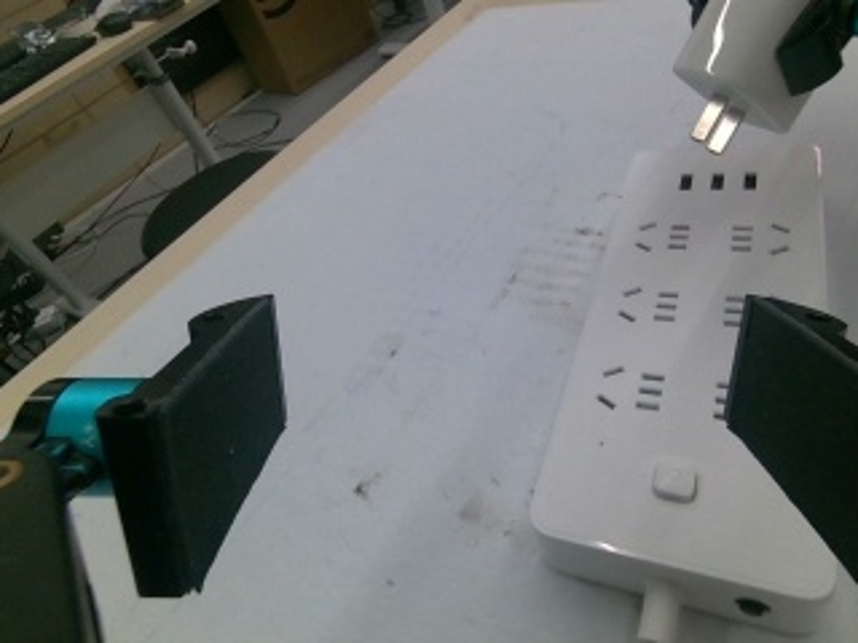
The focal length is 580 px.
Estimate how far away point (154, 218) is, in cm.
103.9
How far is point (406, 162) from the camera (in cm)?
43.4
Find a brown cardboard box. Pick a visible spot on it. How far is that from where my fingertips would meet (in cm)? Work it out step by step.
Where the fingertips would meet: pixel (503, 360), depth ≈ 11.4 cm
Brown cardboard box: pixel (301, 36), depth ≈ 244.6 cm
Forward = object depth − fingertip depth = 244.6 − 11.4 = 233.2 cm
Right of the fingertips ≈ -65.1 cm
Down from the fingertips ≈ -121.5 cm
Straight-line distance = √(forward² + right² + down²) = √(233.2² + (-65.1)² + (-121.5)²) = 270.9 cm
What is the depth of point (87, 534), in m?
0.274
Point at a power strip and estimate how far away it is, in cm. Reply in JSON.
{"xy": [668, 521], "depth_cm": 17.5}
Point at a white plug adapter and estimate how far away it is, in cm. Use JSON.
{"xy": [727, 65], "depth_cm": 17.7}
